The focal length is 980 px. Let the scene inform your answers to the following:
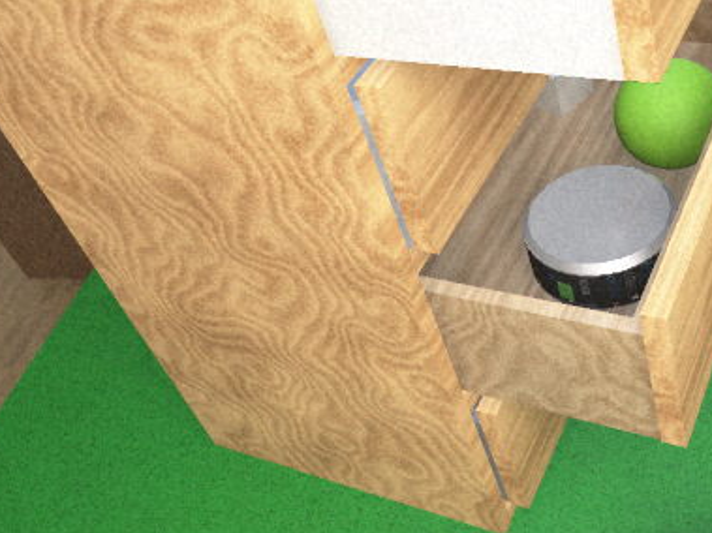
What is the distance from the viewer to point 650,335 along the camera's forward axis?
15.54 inches

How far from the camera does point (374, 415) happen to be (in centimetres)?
54.3

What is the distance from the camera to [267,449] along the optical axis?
65.4 cm

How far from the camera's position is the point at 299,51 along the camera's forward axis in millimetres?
353

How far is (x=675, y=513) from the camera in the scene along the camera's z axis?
0.55 meters

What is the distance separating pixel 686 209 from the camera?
0.42 metres
